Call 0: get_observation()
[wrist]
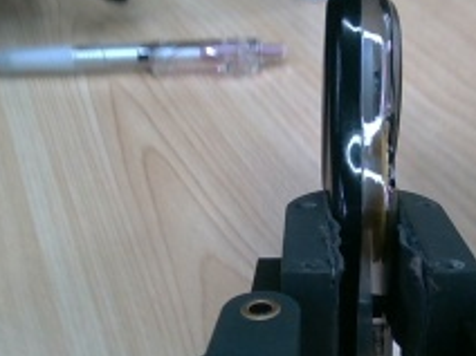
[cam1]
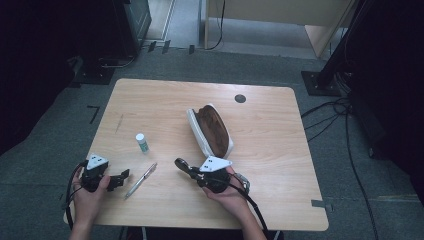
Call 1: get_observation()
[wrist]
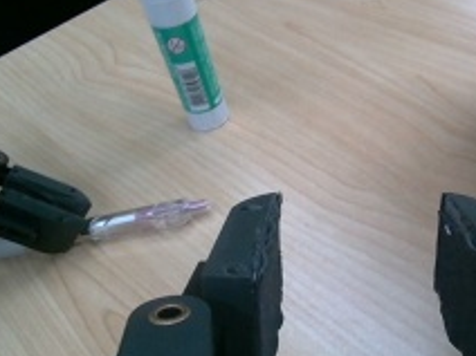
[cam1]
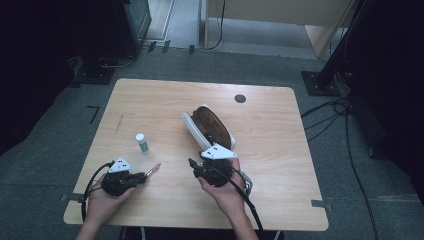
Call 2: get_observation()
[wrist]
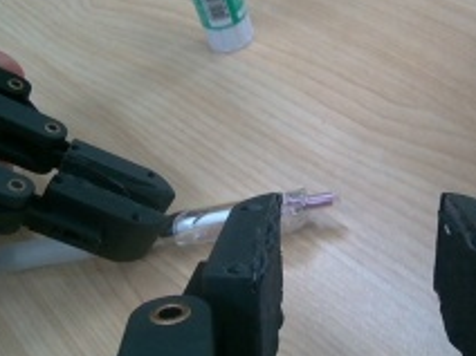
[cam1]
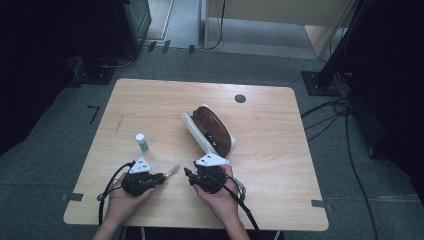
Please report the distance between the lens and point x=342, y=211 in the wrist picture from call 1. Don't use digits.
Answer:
two hundred forty-three millimetres
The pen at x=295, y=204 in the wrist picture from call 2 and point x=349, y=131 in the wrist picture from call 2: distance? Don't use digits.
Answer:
forty-nine millimetres
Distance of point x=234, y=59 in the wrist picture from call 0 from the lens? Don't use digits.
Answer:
two hundred twenty-one millimetres
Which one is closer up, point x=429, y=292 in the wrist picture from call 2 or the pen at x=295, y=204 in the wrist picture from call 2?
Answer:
point x=429, y=292 in the wrist picture from call 2
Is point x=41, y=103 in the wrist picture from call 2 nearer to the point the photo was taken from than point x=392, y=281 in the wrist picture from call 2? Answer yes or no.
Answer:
no
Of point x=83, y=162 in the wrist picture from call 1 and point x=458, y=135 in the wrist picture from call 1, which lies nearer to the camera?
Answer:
point x=458, y=135 in the wrist picture from call 1
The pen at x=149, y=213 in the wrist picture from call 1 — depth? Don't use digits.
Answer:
two hundred sixty-two millimetres
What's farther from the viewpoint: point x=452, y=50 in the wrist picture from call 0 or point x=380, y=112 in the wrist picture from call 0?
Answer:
point x=452, y=50 in the wrist picture from call 0
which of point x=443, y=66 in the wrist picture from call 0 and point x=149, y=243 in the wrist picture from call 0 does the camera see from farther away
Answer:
point x=443, y=66 in the wrist picture from call 0
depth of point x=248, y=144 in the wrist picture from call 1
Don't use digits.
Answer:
two hundred ninety-one millimetres
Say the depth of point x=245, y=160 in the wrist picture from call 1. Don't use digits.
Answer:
two hundred eighty-three millimetres
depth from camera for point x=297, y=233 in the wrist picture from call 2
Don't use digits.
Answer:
one hundred eighty-four millimetres
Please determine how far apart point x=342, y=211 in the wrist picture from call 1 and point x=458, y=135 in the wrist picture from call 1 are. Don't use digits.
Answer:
eighty-three millimetres
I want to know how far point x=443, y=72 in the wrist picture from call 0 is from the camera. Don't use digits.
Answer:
two hundred millimetres
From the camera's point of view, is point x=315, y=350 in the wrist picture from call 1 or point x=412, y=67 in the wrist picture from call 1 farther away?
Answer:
point x=412, y=67 in the wrist picture from call 1
